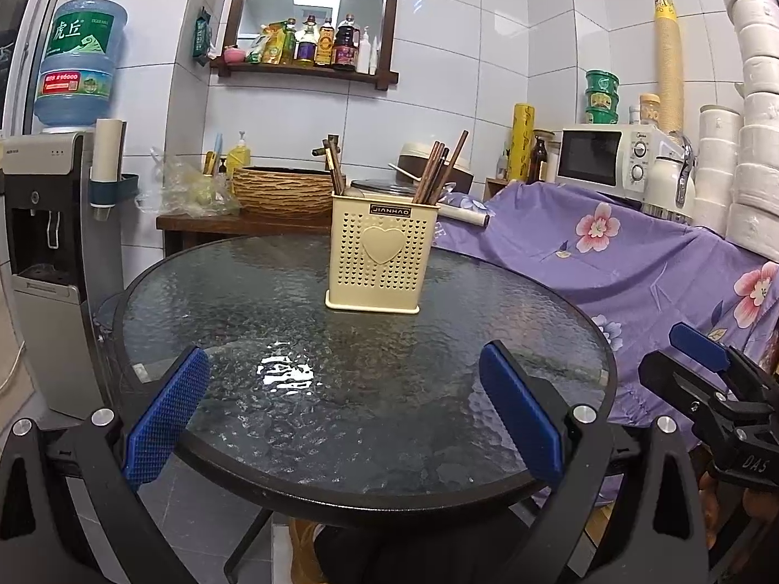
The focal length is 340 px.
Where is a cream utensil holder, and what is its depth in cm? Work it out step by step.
Location: (380, 239)
Opposite edges: (330, 249), (428, 257)
Span in the image = √((428 - 330)² + (257 - 249)²) = 98 px
Actual span ≈ 13.2 cm
Depth = focal length · actual span / span in the image = 340 · 13.2 / 98 = 45.8 cm
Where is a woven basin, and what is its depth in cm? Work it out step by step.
Location: (274, 192)
Opposite edges: (281, 217), (283, 168)
Span in the image = √((283 - 281)² + (217 - 168)²) = 49 px
Actual span ≈ 14.6 cm
Depth = focal length · actual span / span in the image = 340 · 14.6 / 49 = 101.3 cm
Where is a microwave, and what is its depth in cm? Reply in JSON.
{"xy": [610, 160], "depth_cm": 83.5}
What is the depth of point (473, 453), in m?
0.221
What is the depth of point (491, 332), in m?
0.433
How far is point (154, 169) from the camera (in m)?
0.916
